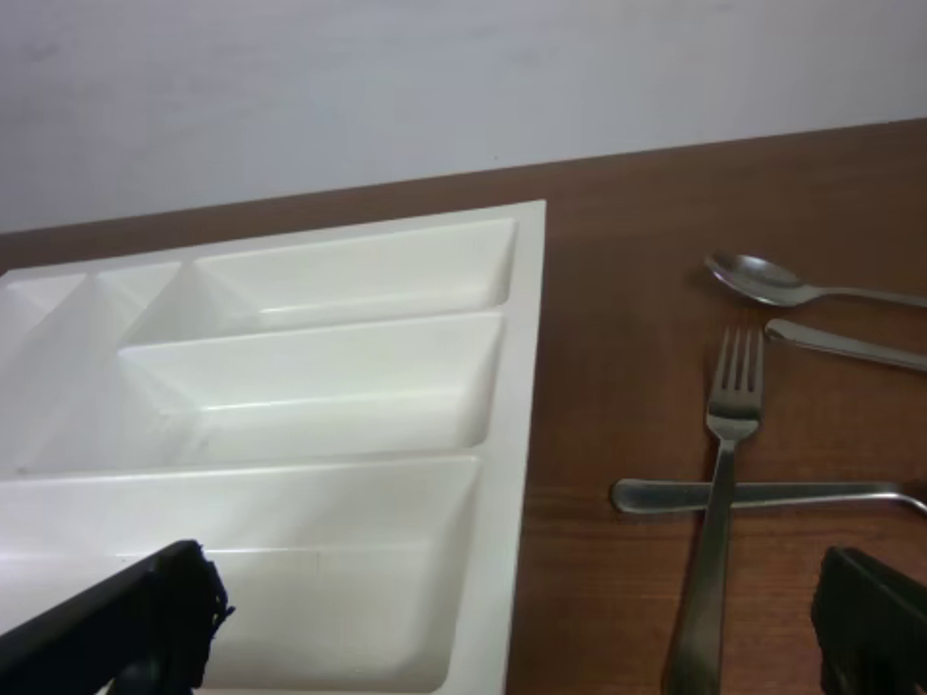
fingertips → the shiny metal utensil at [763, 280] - 35 cm
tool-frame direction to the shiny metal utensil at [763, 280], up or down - Down
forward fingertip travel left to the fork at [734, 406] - 22 cm
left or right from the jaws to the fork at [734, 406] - Right
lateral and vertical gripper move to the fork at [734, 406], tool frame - 12 cm to the right, 10 cm down
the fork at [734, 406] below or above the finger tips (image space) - Above
